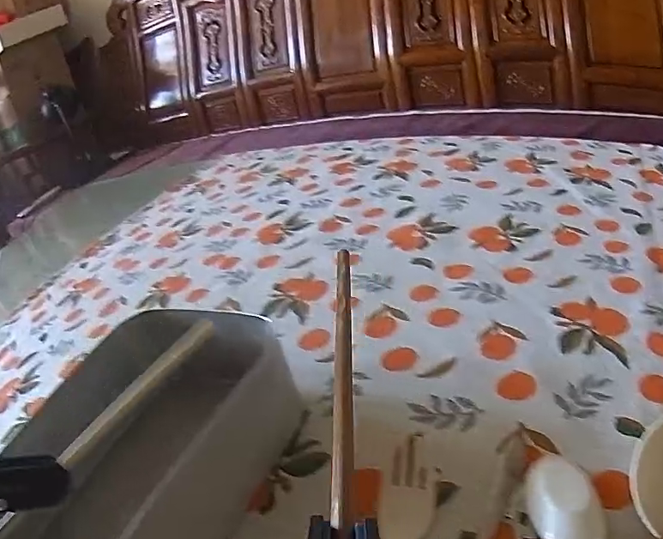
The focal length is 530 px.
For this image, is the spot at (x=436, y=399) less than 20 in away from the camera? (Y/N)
Y
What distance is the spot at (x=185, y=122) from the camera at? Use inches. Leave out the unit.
69.1
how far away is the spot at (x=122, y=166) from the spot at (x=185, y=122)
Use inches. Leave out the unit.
10.3
